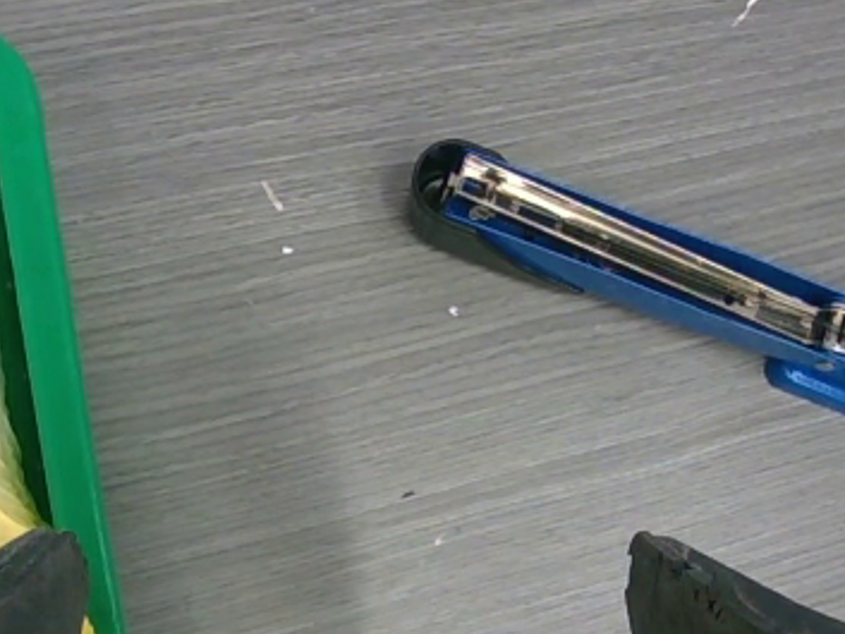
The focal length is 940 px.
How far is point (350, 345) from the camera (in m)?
0.294
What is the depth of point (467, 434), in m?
0.298
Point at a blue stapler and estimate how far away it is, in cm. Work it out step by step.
Position in the image: (841, 352)
Edges: (766, 357), (799, 275)
Span in pixels = √((799 − 766)² + (357 − 275)²) = 88 px
Physical span ≈ 2.8 cm
Distance = focal length × physical span / span in pixels = 940 × 2.8 / 88 = 29.9 cm
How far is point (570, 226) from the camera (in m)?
0.282
